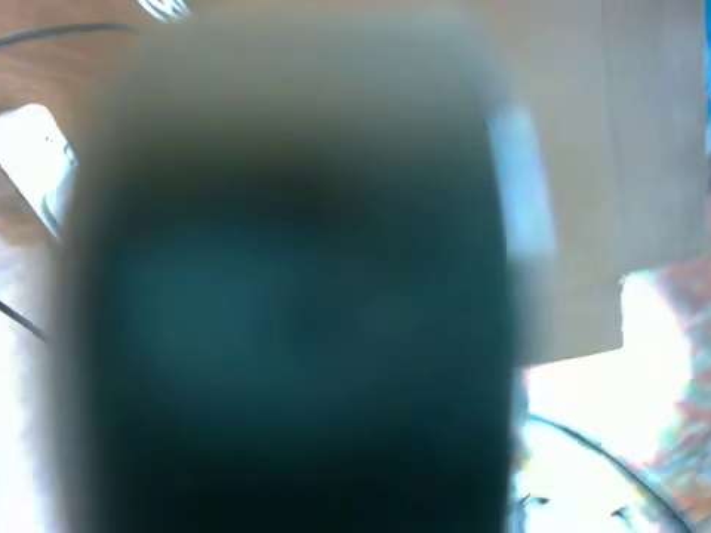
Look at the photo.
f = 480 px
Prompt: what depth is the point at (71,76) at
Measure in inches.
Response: Estimated at 17.7 in.

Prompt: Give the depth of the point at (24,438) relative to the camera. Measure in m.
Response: Around 0.329 m.

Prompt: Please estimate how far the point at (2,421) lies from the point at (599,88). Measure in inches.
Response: Roughly 35.0 in.

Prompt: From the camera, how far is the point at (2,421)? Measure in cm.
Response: Looks like 31.4 cm.

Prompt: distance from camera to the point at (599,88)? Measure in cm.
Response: It's 79.7 cm away.

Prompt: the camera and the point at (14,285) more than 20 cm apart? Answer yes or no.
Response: yes

